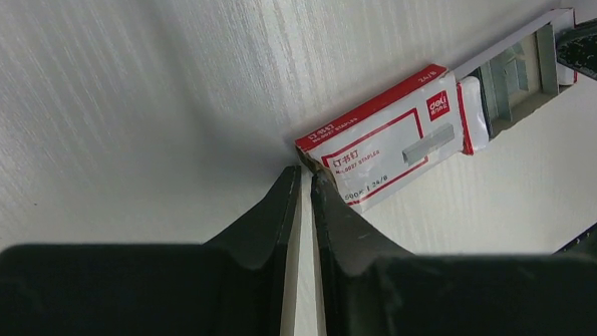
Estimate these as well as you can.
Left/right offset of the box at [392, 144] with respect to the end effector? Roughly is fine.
right 3cm
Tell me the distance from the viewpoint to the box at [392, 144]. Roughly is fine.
approximately 15cm
